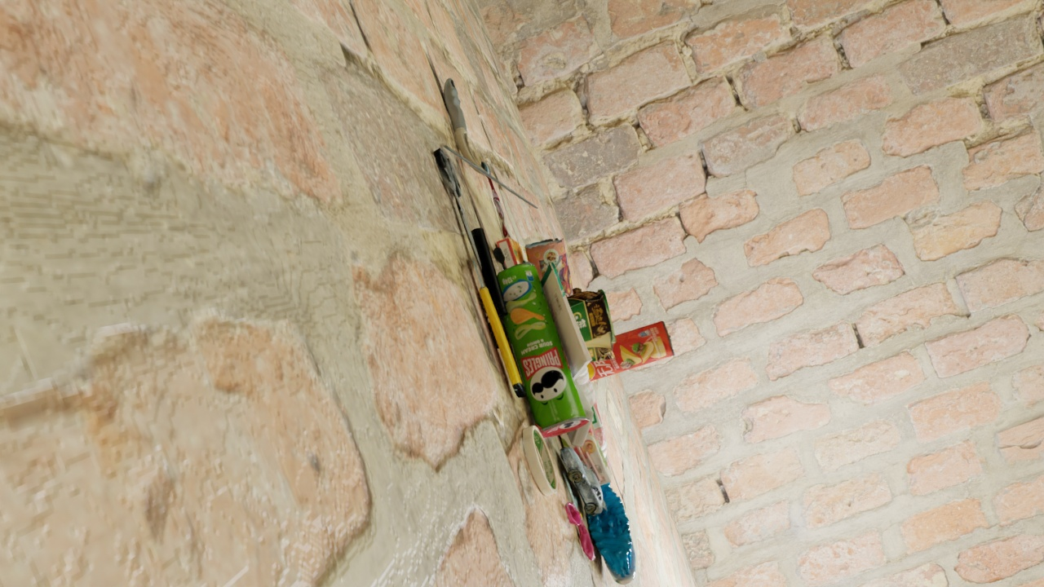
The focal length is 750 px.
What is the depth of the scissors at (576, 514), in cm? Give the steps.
Edges: (563, 479), (595, 555)
Actual size across the view ≈ 11.2 cm
Size in the image = √((595 - 563)² + (555 - 479)²) = 82 px
Depth = focal length × actual size / size in the image = 750 × 11.2 / 82 = 102.4 cm
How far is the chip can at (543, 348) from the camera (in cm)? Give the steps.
Edges: (509, 267), (566, 433)
Actual size across the view ≈ 24.1 cm
Size in the image = √((566 - 509)² + (433 - 267)²) = 176 px
Depth = focal length × actual size / size in the image = 750 × 24.1 / 176 = 102.7 cm
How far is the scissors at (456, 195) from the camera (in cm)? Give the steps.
Edges: (439, 148), (480, 268)
Actual size across the view ≈ 17.4 cm
Size in the image = √((480 - 439)² + (268 - 148)²) = 127 px
Depth = focal length × actual size / size in the image = 750 × 17.4 / 127 = 102.8 cm
